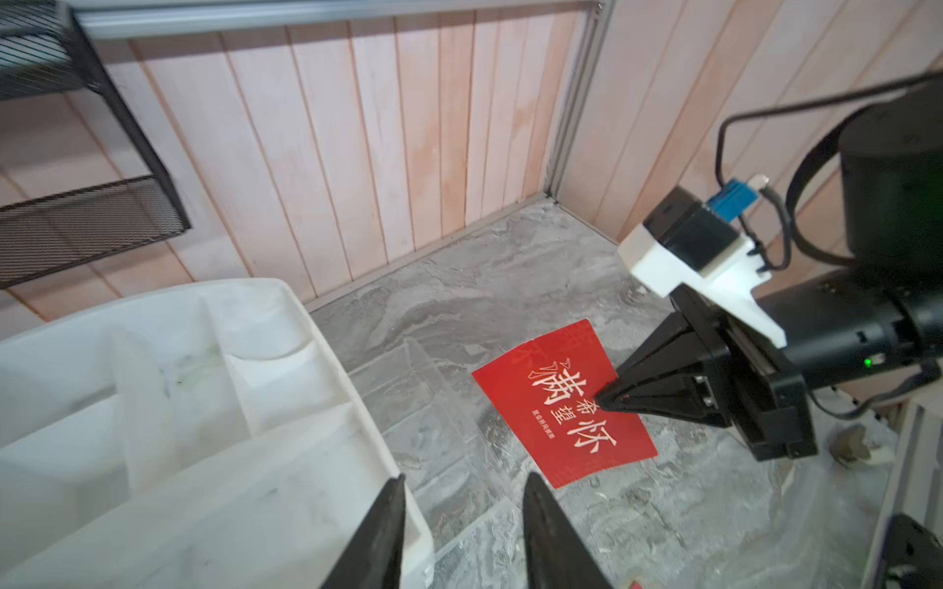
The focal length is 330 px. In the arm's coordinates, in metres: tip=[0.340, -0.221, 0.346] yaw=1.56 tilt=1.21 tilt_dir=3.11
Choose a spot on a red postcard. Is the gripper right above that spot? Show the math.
Red postcard: at (541, 383)
Spot straight below the gripper: (450, 587)
Offset right in the image: about 0.062 m
Offset up in the image: about 0.093 m
Image right, in the arm's axes = (cos(yaw), sin(yaw)) = (cos(1.56), sin(1.56)) = (0.011, 1.000)
Image up, in the arm's axes = (-sin(yaw), cos(yaw)) = (-1.000, 0.011)
Move = offset right * image right + offset up * image up = 0.062 * (0.011, 1.000) + 0.093 * (-1.000, 0.011) = (-0.092, 0.063) m
Target = tip + move = (0.340, -0.221) + (-0.092, 0.063) = (0.248, -0.158) m
Distance to move = sqrt((-0.092)^2 + 0.063^2) = 0.112 m
Lined up (within 0.02 m)? 0.112 >= 0.02, so no
